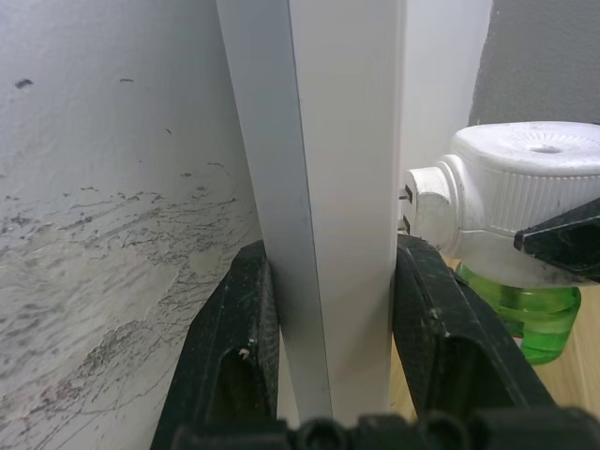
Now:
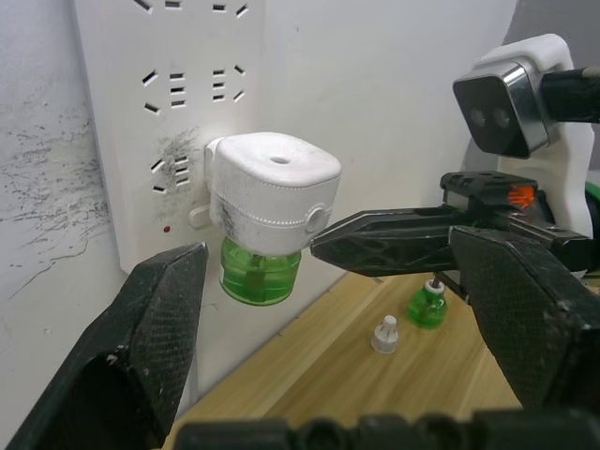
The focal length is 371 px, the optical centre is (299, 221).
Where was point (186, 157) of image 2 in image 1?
hidden
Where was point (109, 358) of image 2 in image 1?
on the gripper
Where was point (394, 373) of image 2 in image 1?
out of view
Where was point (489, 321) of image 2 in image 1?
on the gripper
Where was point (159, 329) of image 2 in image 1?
on the gripper
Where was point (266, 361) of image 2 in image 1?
out of view
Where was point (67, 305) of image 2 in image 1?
out of view
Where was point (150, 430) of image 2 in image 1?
on the gripper
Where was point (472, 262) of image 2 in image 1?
on the gripper
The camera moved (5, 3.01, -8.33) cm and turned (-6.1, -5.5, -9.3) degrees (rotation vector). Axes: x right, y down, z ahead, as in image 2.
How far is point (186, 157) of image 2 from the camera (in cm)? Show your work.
Same point in image 1: hidden, so can't triangulate
Estimated depth: about 18.5 cm
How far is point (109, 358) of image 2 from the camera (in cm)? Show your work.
Same point in image 1: it moves with the camera, so can't triangulate
Estimated depth: about 5.9 cm
